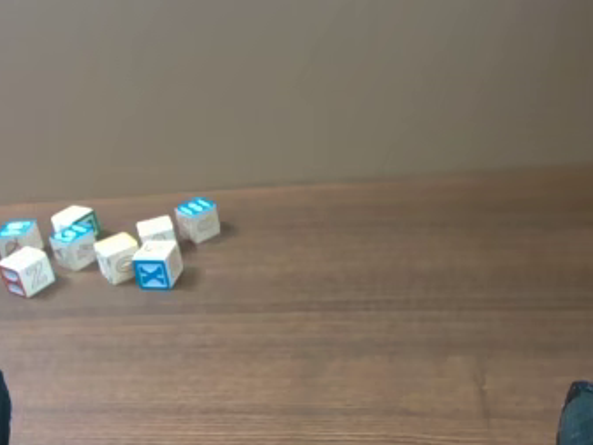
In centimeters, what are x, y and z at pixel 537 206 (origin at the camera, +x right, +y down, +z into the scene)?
(22.3, -1.5, 53.2)

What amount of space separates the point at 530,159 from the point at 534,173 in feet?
0.062

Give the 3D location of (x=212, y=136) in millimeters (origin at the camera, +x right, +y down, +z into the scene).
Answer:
(-92, -94, 618)

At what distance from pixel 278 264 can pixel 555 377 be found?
229 mm

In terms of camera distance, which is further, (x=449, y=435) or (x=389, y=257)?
(x=389, y=257)

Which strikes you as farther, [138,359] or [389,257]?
[389,257]

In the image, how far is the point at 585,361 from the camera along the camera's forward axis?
35.3cm

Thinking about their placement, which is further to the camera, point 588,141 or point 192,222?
point 588,141

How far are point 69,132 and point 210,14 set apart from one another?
8.26 inches

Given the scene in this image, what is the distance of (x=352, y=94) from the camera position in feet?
1.921

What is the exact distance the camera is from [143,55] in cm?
57.9

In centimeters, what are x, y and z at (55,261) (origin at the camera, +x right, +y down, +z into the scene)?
(-22.6, 3.6, 53.2)

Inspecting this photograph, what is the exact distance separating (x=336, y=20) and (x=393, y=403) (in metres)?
0.371

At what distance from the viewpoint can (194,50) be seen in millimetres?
574

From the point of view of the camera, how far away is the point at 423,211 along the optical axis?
547 mm

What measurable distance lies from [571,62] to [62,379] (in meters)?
0.531

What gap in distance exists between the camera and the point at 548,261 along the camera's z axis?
1.488 ft

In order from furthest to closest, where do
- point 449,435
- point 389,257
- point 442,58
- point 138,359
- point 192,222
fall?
point 442,58
point 192,222
point 389,257
point 138,359
point 449,435

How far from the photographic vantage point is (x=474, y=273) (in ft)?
1.473

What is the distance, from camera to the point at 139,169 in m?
0.643

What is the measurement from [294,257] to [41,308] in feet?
0.699

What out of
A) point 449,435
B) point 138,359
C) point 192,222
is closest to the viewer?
point 449,435

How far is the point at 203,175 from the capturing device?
64.2cm
